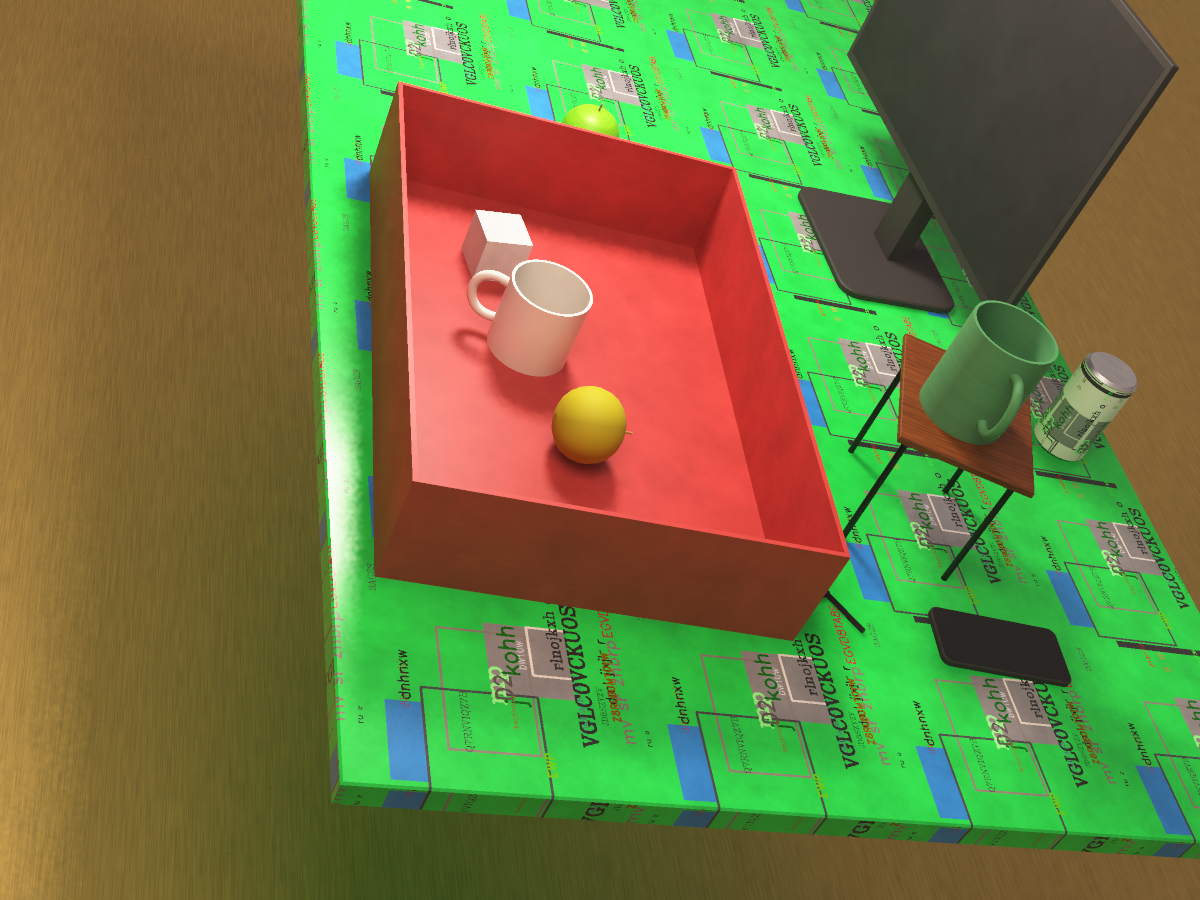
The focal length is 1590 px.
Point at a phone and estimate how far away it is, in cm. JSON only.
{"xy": [998, 647], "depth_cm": 156.6}
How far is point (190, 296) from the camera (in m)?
2.596
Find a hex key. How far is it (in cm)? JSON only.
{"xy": [844, 612], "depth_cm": 152.8}
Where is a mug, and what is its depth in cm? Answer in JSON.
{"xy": [987, 373], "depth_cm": 148.4}
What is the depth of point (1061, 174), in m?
1.703
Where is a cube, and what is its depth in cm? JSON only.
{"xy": [496, 242], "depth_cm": 166.8}
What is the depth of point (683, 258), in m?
1.872
